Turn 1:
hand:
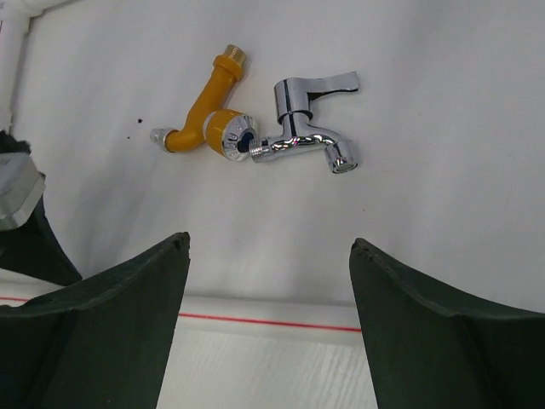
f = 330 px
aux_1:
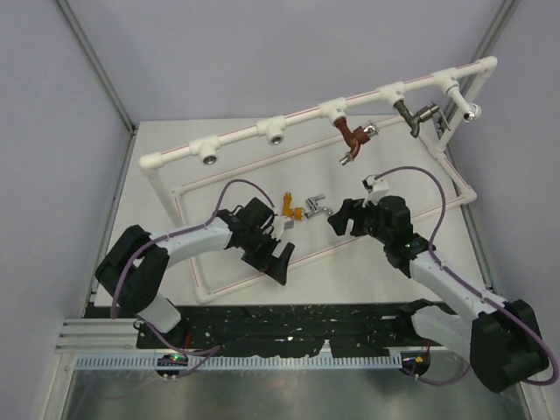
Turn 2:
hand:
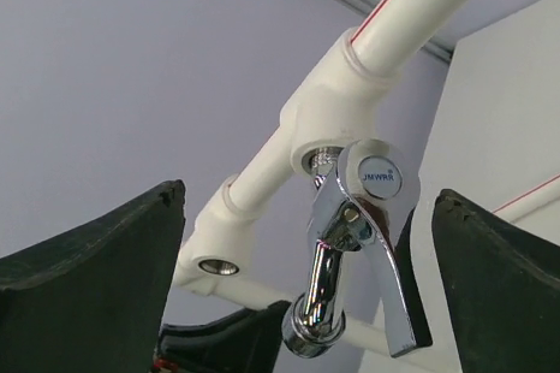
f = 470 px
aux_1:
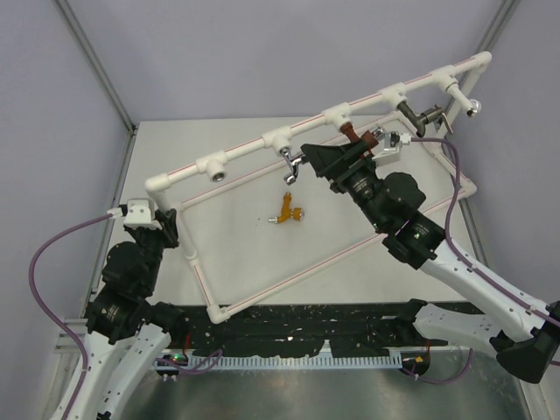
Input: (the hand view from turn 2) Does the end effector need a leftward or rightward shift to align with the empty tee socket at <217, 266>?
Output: left
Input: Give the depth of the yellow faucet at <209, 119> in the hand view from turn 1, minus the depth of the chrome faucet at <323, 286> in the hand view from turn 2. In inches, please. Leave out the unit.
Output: 3.9
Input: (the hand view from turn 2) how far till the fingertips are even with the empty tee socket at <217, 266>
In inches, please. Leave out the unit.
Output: 2.2
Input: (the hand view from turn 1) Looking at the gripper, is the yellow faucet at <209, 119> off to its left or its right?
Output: left
